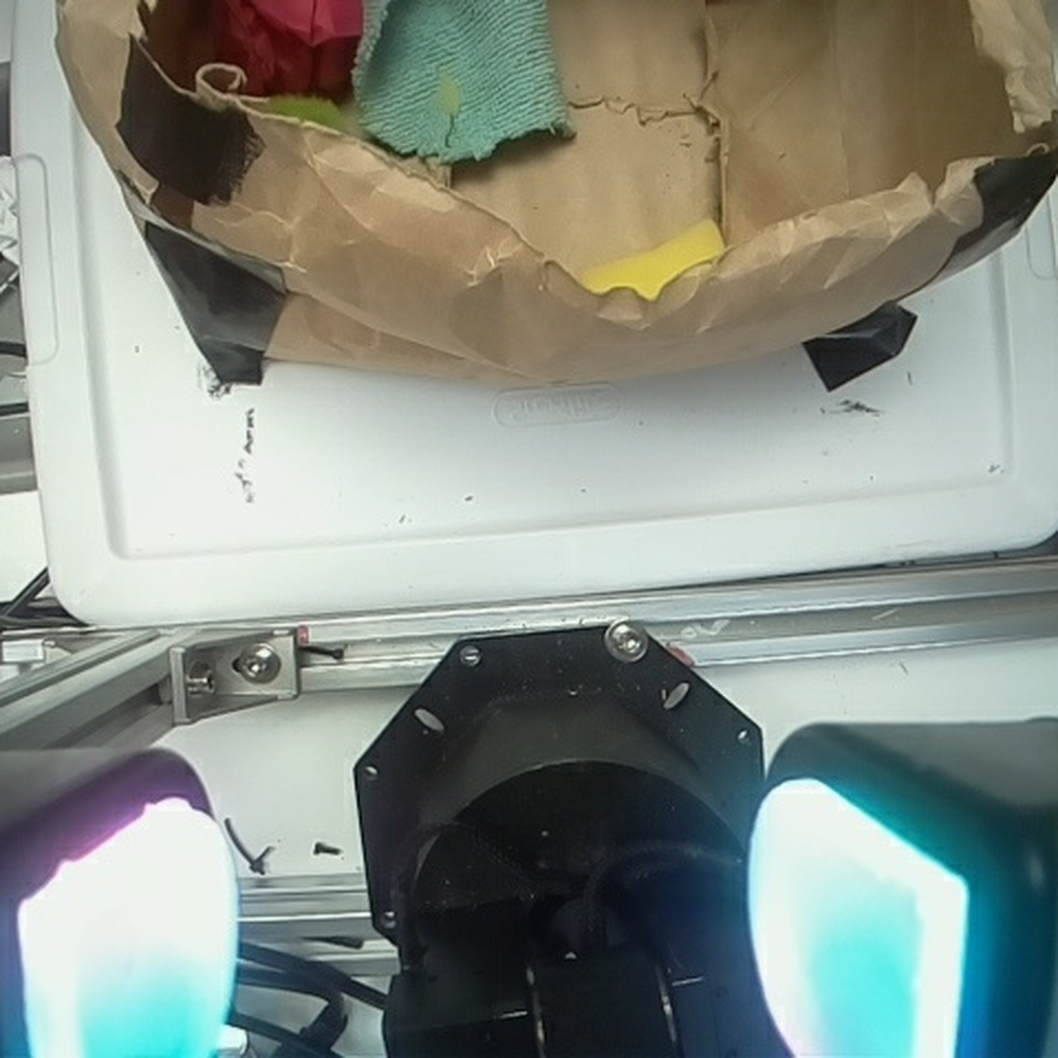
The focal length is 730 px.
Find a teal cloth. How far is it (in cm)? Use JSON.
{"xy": [457, 78], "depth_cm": 25.8}
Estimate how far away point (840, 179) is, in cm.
26.7
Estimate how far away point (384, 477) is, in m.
0.29
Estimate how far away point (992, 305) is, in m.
0.28
